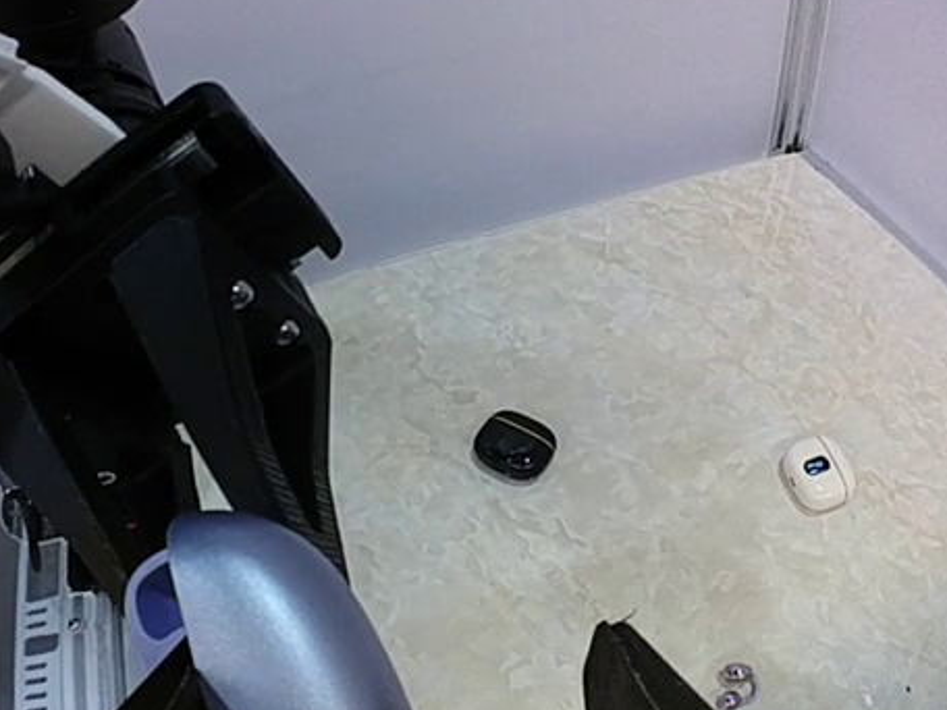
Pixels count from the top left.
If I add a logo on one half, which half makes it overlap the part of the white case near (815, 474), right or left?
[A] right
[B] left
A
If you read the photo like a line of English text, does the white case near (815, 474) come after or before the middle?
[A] after
[B] before
A
